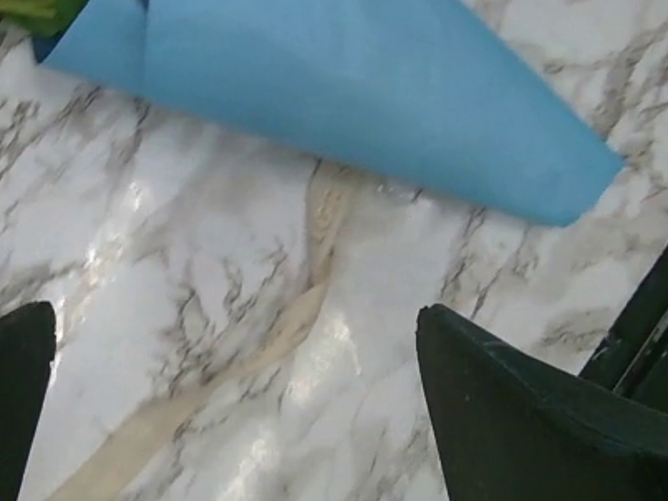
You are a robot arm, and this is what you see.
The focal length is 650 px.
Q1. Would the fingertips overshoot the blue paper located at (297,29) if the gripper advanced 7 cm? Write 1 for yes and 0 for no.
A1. 0

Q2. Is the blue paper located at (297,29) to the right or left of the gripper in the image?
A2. Right.

